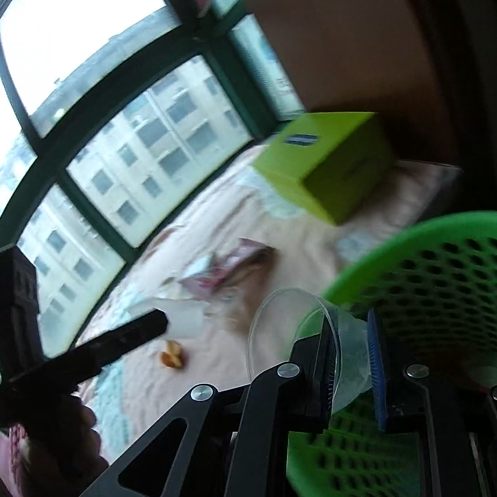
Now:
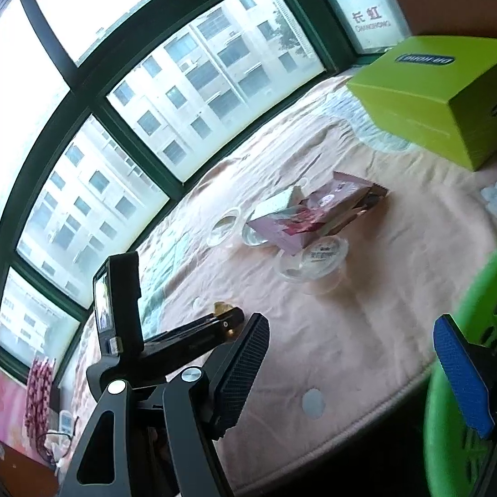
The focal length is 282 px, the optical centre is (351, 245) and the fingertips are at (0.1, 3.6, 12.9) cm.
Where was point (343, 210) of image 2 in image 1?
[242, 268]
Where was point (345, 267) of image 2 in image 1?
[245, 308]
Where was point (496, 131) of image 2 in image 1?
[354, 191]
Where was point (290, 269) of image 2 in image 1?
[209, 313]
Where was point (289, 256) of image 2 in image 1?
[207, 303]
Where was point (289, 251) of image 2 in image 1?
[206, 300]
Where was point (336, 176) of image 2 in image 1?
[241, 242]
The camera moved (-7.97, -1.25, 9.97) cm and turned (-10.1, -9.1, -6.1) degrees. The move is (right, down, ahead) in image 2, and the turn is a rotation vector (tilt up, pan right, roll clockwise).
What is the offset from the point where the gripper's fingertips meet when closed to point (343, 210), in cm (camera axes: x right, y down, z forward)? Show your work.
In image 1: (242, 268)
Lens distortion: too large to triangulate
Depth: about 26.1 cm
Right of the camera = (x - centre x) * depth / focal length = (343 - 351) * 26.1 / 282 = -0.7 cm
Down from the camera = (y - centre y) * depth / focal length = (210 - 245) * 26.1 / 282 = -3.2 cm
From the fingertips = (right, down, depth) - fingertips = (-0.7, -3.2, 26.1) - (0.1, 3.6, 12.9) = (-0.8, -6.8, 13.2) cm
Is that point where the fingertips would close? no
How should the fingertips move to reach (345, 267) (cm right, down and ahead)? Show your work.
In image 1: (245, 308)
Lens distortion: too large to triangulate
Depth: about 26.4 cm
Right of the camera = (x - centre x) * depth / focal length = (345 - 351) * 26.4 / 282 = -0.6 cm
Down from the camera = (y - centre y) * depth / focal length = (267 - 245) * 26.4 / 282 = 2.1 cm
From the fingertips = (right, down, depth) - fingertips = (-0.6, 2.1, 26.4) - (0.1, 3.6, 12.9) = (-0.7, -1.5, 13.5) cm
Is that point where the fingertips would close? no
